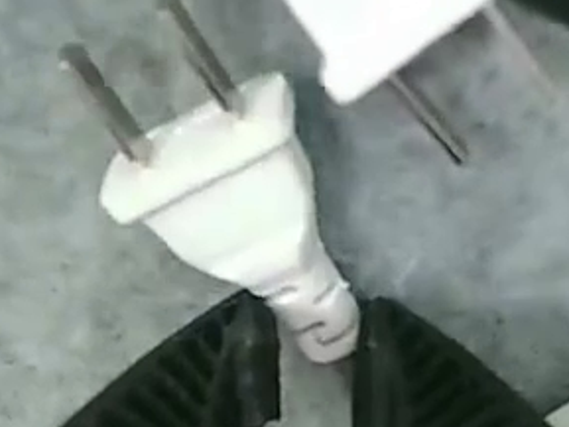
> Now determine: pixel <503, 260> or the white two-prong plug at <217, 170>, which is farther from the camera?
Pixel <503, 260>
> Tell me how far into the scene pixel <146, 8> sits, measured from the camera. A rough figure will do. Don't use digits.
Eleven centimetres
> At what distance from the camera does pixel <105, 12> appear? A rough figure will do. Don't use digits.
Eleven centimetres
> Determine whether pixel <491, 121> is positioned at a distance of less than 20 centimetres from the camera.
Yes
> Depth reading at pixel <217, 321>? A rough figure will do. Don't use digits.
Eleven centimetres
> In this picture, how far from the camera is pixel <172, 349>? A rough figure will do. Don't use digits.
Eleven centimetres
> How far away from the viewer does pixel <290, 63> sit? A rough figure will do. Don't use digits.
Eleven centimetres
